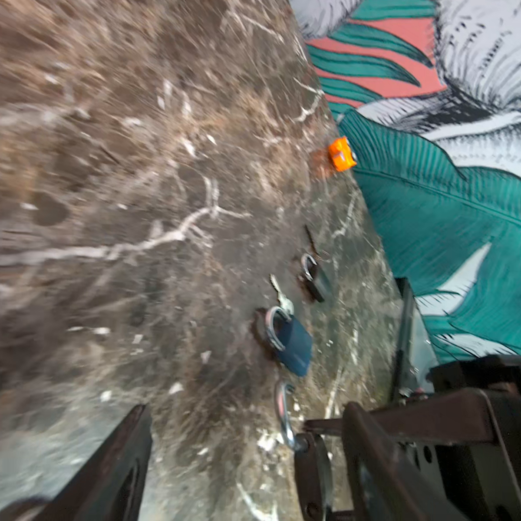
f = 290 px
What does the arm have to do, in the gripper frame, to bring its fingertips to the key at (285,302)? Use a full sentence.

The TCP reaches the key at (285,302) after a tool-frame translation of 0.042 m right, 0.076 m down and 0.164 m forward.

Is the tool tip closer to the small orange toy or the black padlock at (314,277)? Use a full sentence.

In the comparison of the small orange toy and the black padlock at (314,277), the gripper's nearest is the black padlock.

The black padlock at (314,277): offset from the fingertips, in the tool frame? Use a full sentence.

Measured from the fingertips in the tool frame, the black padlock at (314,277) lies 0.079 m right, 0.075 m down and 0.204 m forward.

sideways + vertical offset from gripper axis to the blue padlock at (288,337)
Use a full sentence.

In gripper coordinates, pointing the fingers straight at the blue padlock at (288,337) calls for a shift of 0.041 m right and 0.084 m down.

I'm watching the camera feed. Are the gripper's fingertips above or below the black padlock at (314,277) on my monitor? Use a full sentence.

In the photo, the gripper's fingertips are below the black padlock at (314,277).

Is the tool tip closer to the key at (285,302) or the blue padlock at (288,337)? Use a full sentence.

In the comparison of the key at (285,302) and the blue padlock at (288,337), the gripper's nearest is the blue padlock.

